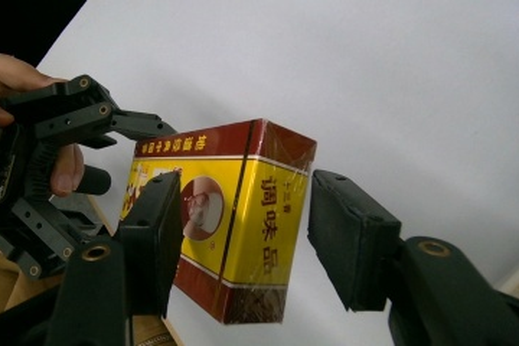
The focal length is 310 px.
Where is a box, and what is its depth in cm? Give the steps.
Location: (242, 162)
Edges: (195, 300), (229, 124)
Span in the image = √((229 − 195)² + (300 − 124)²) = 179 px
Physical span ≈ 6.5 cm
Distance from the camera = focal length × physical span / span in the image = 310 × 6.5 / 179 = 11.3 cm
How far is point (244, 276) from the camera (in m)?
0.103
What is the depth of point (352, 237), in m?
0.073
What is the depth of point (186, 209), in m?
0.129
